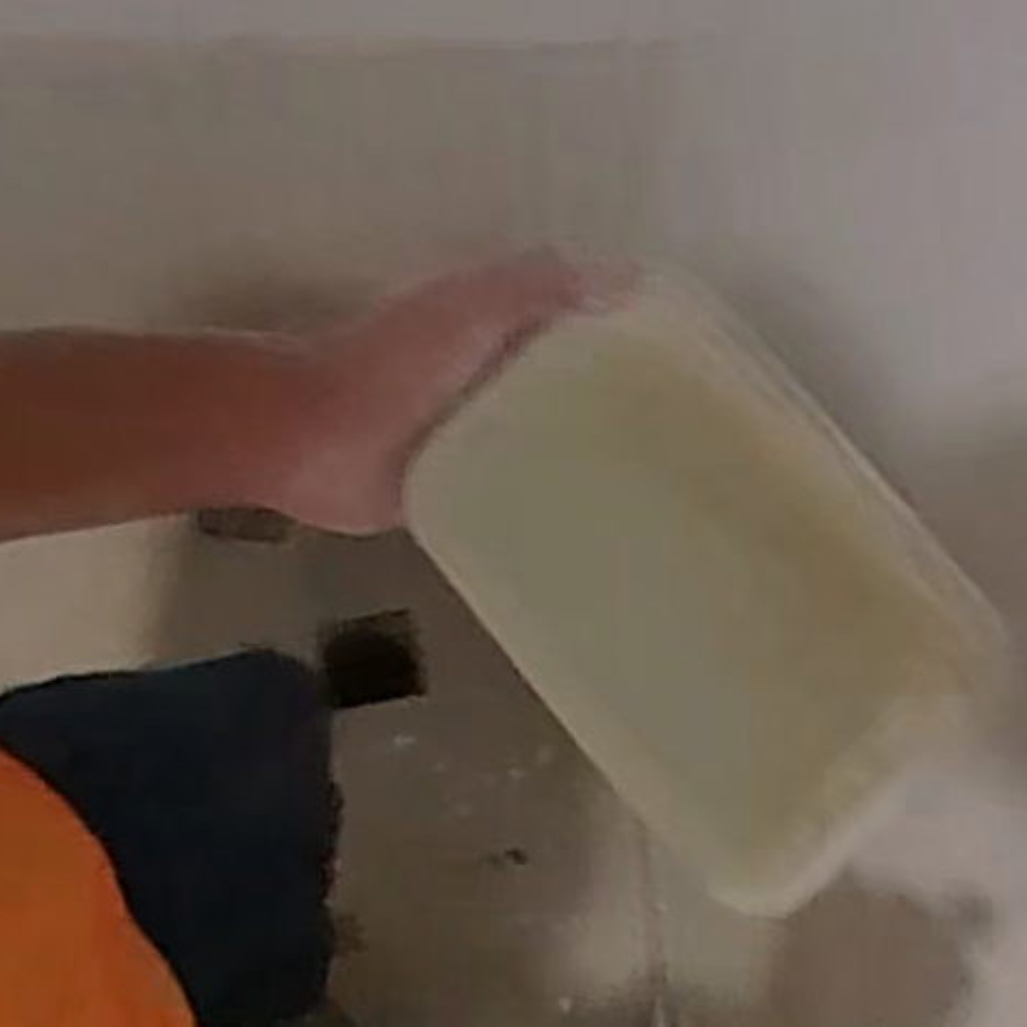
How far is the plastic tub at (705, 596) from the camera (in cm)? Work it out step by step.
Edges: (510, 361), (892, 788)
True span ~ 18.3 cm
Apparent span = sqrt((892 - 510)**2 + (788 - 361)**2) = 573 px
Focal length ~ 1430 px
Depth = focal length * true span / apparent span = 1430 * 18.3 / 573 = 45.7 cm
